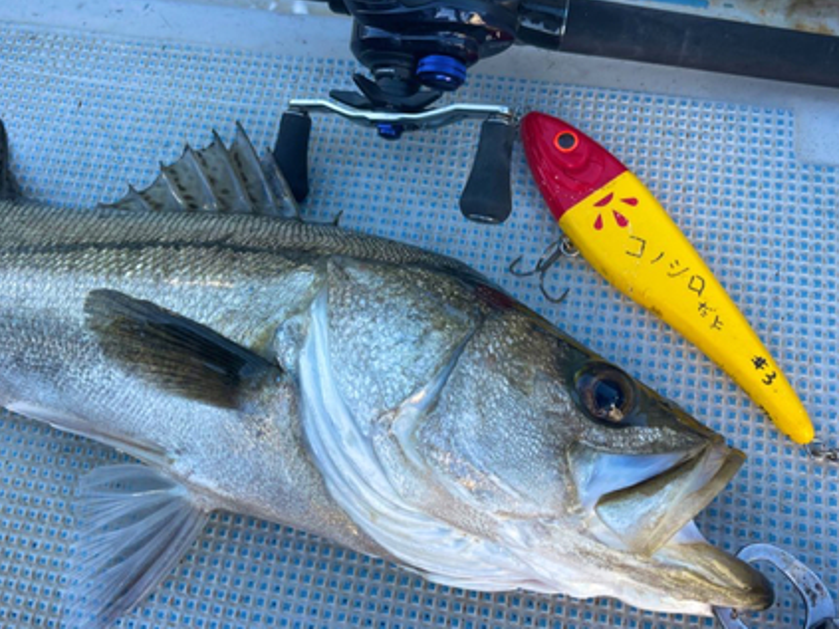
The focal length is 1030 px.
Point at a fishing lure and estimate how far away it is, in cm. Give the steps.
Position in the image: (653, 260)
Opposite edges: (522, 122), (812, 439)
Size in pixels = sqrt((812 - 522)**2 + (439 - 122)**2) = 430 px
True size ~ 18.7 cm
Distance = focal length * true size / size in pixels = 1030 * 18.7 / 430 = 44.8 cm
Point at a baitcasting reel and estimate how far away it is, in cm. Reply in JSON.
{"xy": [427, 32], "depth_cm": 41.1}
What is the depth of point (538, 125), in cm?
47.4
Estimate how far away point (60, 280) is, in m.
0.40
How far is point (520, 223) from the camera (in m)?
0.48
